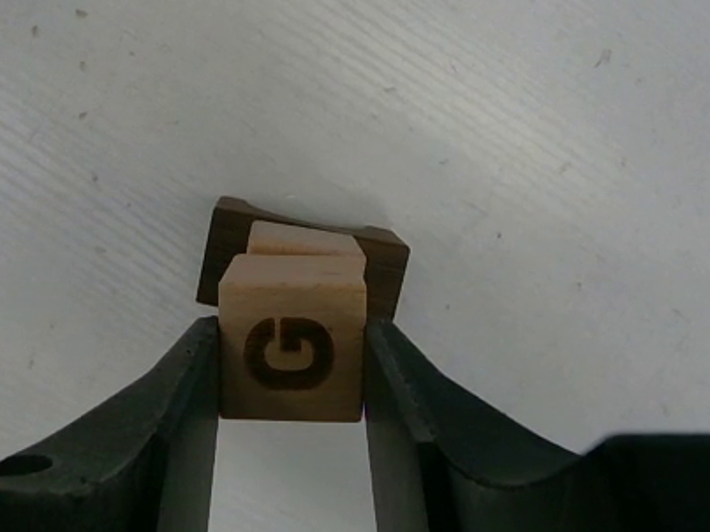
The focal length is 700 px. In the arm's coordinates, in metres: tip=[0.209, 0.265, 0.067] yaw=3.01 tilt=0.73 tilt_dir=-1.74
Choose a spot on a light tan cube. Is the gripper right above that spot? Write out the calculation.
Light tan cube: pixel (289, 363)
Where the gripper would land: (296, 319)
Gap right in the picture ≈ -0.001 m
Gap up in the picture ≈ -0.005 m
Picture right, in the arm's axes = (cos(yaw), sin(yaw)) = (cos(3.01), sin(3.01)) = (-0.991, 0.131)
Picture up, in the arm's axes = (-sin(yaw), cos(yaw)) = (-0.131, -0.991)
Move = gap right · picture right + gap up · picture up = -0.001 · (-0.991, 0.131) + (-0.005) · (-0.131, -0.991) = (0.002, 0.005) m
Target = tip + move = (0.209, 0.265) + (0.002, 0.005) = (0.211, 0.270) m
Length of the move = √(0.002² + 0.005²) = 0.005 m
Lined up (within 0.02 m)? 0.005 < 0.02, so yes
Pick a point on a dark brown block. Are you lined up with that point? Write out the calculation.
Dark brown block: pixel (390, 266)
Where the gripper would land: (296, 319)
Gap right in the picture ≈ 0.027 m
Gap up in the picture ≈ 0.004 m
Picture right, in the arm's axes = (cos(yaw), sin(yaw)) = (cos(3.01), sin(3.01)) = (-0.991, 0.131)
Picture up, in the arm's axes = (-sin(yaw), cos(yaw)) = (-0.131, -0.991)
Move = gap right · picture right + gap up · picture up = 0.027 · (-0.991, 0.131) + 0.004 · (-0.131, -0.991) = (-0.027, 0.000) m
Target = tip + move = (0.209, 0.265) + (-0.027, 0.000) = (0.182, 0.265) m
Length of the move = √((-0.027)² + 0.000²) = 0.027 m
Lined up (within 0.02 m)? 0.027 ≥ 0.02, so no
